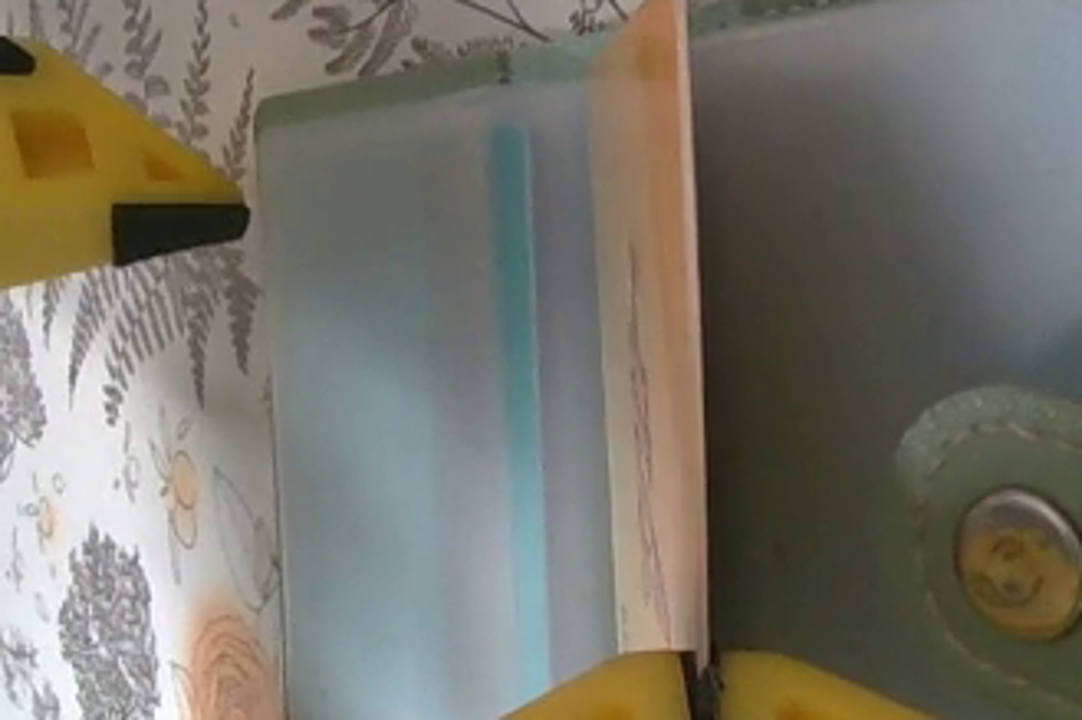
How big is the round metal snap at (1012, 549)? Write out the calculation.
Physical span ≈ 1.0 cm
Edge pixels: (979, 500), (1065, 628)
Span in the image = √((1065 - 979)² + (628 - 500)²) = 154 px
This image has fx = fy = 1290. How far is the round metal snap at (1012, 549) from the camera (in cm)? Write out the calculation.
Depth = focal length · physical span / span in the image = 1290 · 1.0 / 154 = 8.4 cm
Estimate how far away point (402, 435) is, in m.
0.167
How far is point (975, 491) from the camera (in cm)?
9.3
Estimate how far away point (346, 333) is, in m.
0.175
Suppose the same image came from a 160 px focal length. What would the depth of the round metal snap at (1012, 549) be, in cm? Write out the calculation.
Depth = focal length · physical span / span in the image = 160 · 1.0 / 154 = 1.0 cm
